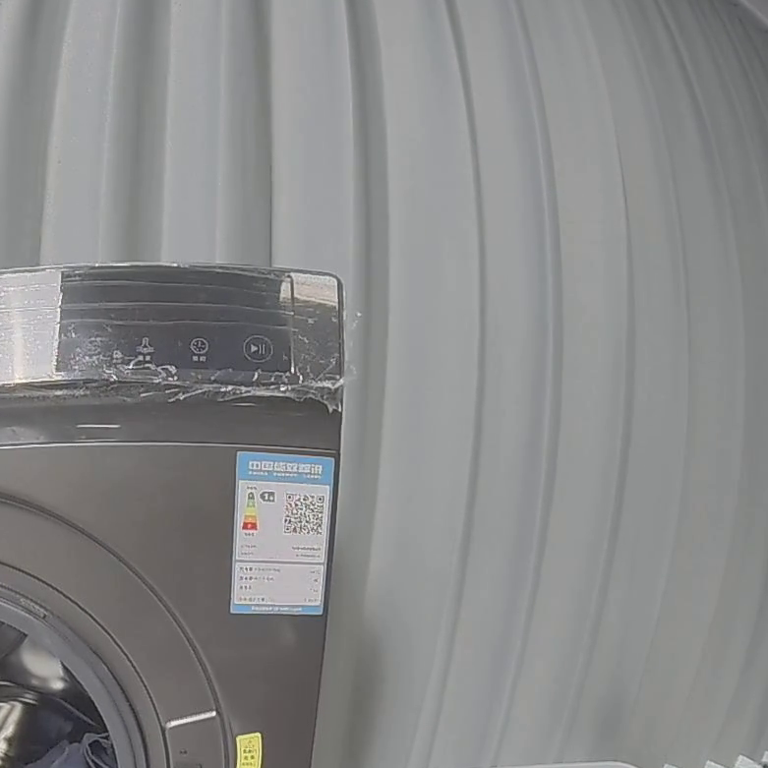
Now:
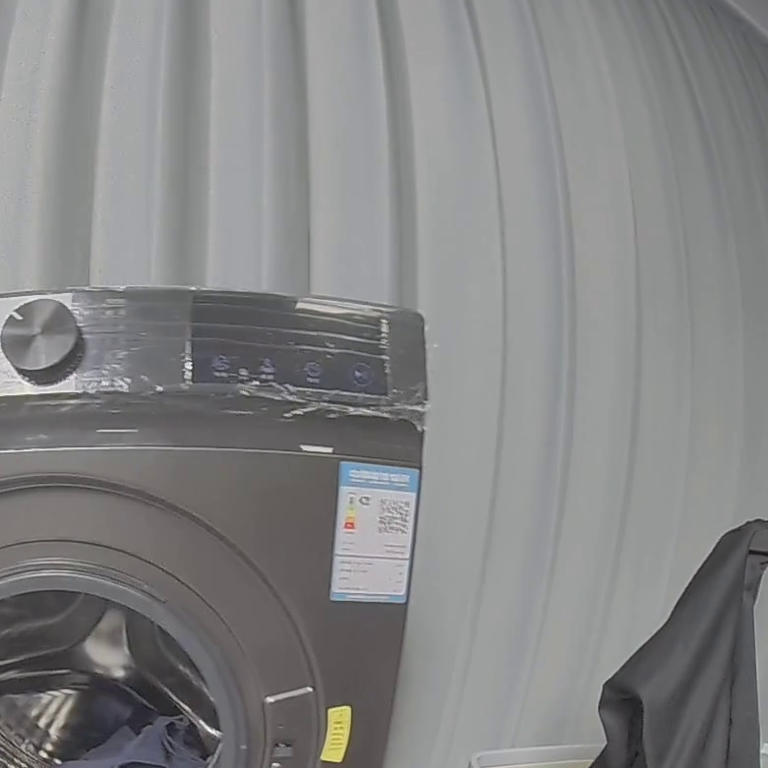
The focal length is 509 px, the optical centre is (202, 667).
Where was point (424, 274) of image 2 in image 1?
[395, 259]
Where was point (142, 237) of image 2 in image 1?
[90, 223]
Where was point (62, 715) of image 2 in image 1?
[8, 727]
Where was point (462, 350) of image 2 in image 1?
[436, 338]
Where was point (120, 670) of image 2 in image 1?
[57, 681]
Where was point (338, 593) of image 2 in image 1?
[240, 605]
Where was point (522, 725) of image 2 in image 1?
[505, 736]
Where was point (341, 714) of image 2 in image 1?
[251, 741]
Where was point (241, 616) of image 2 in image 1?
[131, 632]
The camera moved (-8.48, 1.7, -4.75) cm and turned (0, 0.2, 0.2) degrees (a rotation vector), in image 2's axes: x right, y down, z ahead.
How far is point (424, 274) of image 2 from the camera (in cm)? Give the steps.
In image 1: (395, 259)
Lens distortion: too large to triangulate
Depth ≈ 78.6 cm
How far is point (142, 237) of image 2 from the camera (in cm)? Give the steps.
In image 1: (90, 223)
Lens distortion: too large to triangulate
Depth ≈ 71.1 cm
